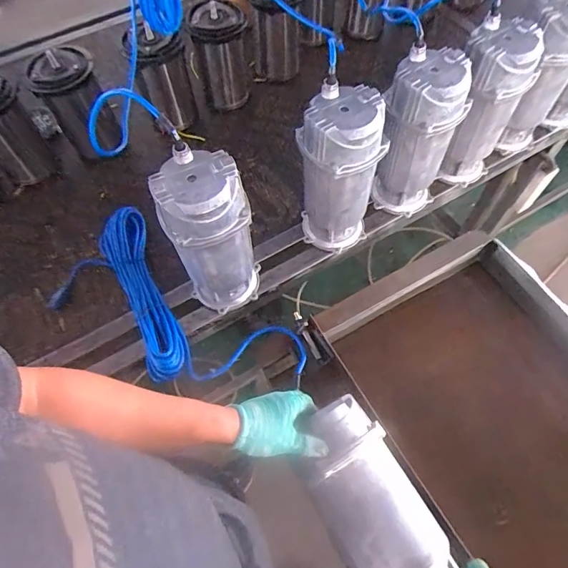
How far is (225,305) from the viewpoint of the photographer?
79.7 centimetres

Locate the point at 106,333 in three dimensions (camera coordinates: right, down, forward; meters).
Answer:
(-0.342, 0.096, 0.805)

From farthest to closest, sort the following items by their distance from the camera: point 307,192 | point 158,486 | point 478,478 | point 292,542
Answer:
point 292,542, point 478,478, point 307,192, point 158,486

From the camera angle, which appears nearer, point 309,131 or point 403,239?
point 309,131

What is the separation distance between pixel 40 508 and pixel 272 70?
1.237 meters

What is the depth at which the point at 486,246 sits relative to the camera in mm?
884

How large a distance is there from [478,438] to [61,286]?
91.4cm

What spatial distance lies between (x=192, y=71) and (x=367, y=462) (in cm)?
94.2

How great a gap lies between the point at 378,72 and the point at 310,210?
0.579 metres

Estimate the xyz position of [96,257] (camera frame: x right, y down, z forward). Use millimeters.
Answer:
(-396, -57, 881)

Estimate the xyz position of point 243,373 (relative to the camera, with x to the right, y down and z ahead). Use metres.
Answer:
(-0.075, 0.167, 0.772)

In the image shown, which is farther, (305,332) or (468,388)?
(468,388)

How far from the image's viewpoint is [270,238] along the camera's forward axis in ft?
2.919

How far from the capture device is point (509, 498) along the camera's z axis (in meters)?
0.802

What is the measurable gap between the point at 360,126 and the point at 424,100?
129 mm

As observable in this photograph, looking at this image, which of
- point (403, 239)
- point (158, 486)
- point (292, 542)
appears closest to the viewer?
point (158, 486)

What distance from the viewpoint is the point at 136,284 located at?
850mm

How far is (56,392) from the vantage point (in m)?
0.447

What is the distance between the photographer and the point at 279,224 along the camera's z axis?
917mm

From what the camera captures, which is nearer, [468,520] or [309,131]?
[309,131]

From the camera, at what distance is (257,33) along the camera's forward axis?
3.547ft

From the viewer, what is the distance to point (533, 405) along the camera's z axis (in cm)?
84.0

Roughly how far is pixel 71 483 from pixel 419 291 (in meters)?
0.776
